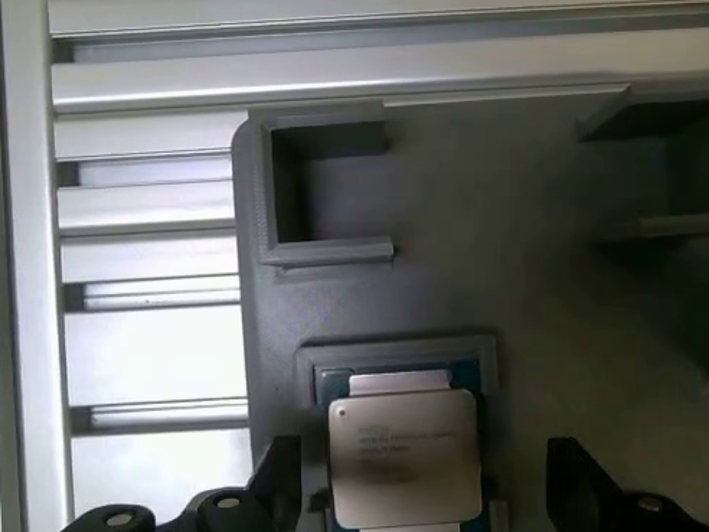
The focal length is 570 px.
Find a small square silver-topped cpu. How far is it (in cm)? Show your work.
Pixel: (405, 463)
Opposite edges: (330, 464), (479, 455)
Size in pixels = √((479 - 330)² + (464 - 455)²) = 149 px
Real size ≈ 4.1 cm
Depth = focal length · real size / size in pixels = 570 · 4.1 / 149 = 15.7 cm
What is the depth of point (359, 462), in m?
0.157
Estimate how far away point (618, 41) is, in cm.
17.9
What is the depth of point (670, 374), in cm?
17.2
